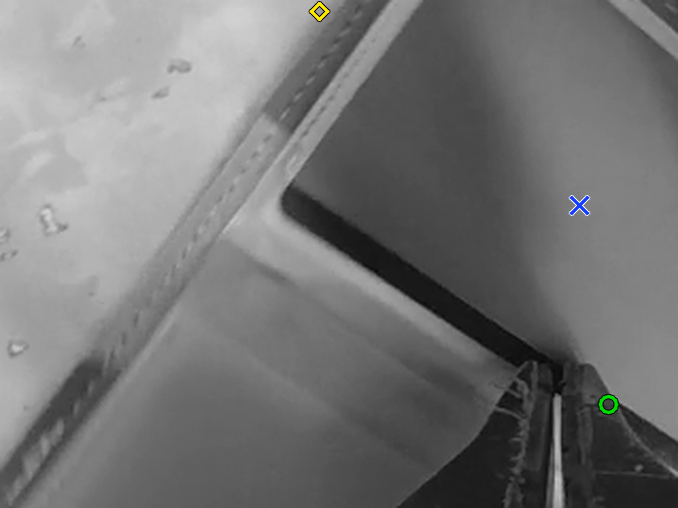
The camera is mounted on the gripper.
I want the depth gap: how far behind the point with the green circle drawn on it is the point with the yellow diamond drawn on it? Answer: 21 mm
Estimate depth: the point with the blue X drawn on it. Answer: 146 mm
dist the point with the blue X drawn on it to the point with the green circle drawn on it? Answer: 37 mm
